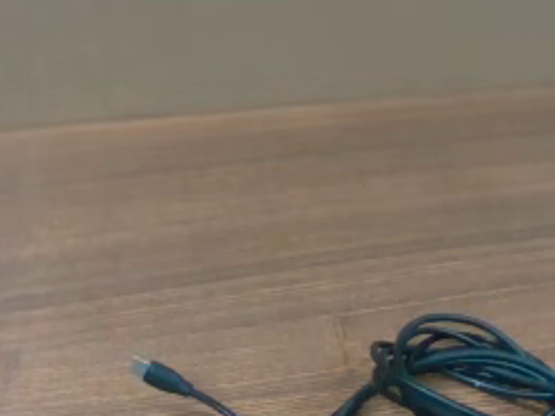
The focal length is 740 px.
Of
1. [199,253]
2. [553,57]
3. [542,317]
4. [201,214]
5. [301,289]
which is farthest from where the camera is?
[553,57]

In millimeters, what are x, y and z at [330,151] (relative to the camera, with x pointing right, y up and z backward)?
(40, 43, -551)

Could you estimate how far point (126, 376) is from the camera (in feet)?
1.171

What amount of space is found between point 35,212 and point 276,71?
0.234 meters

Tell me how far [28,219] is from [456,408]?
1.028 ft

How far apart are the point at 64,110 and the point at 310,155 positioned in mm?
215

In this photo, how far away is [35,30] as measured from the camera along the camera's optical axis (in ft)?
1.897

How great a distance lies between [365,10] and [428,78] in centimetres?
8.6

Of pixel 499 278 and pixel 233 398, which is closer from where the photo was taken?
pixel 233 398

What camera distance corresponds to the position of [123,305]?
404mm

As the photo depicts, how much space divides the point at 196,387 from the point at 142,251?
4.92 inches

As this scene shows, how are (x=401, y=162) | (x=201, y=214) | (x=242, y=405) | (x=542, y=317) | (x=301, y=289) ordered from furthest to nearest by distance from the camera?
(x=401, y=162) > (x=201, y=214) > (x=301, y=289) > (x=542, y=317) > (x=242, y=405)

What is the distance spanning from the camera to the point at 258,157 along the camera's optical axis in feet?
1.801

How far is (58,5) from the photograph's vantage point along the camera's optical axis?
570mm

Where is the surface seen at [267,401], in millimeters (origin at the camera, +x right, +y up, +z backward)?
(-4, -88, -340)

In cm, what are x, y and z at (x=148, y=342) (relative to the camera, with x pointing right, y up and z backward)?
(-6.5, -6.8, -37.7)

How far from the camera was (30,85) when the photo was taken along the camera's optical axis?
0.599 meters

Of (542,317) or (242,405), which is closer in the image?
(242,405)

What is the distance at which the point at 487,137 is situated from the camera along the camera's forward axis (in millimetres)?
564

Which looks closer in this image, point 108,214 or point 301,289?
point 301,289

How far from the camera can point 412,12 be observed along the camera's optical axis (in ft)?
1.980

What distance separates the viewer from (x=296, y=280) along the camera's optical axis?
416 millimetres

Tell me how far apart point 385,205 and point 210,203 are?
11.6cm
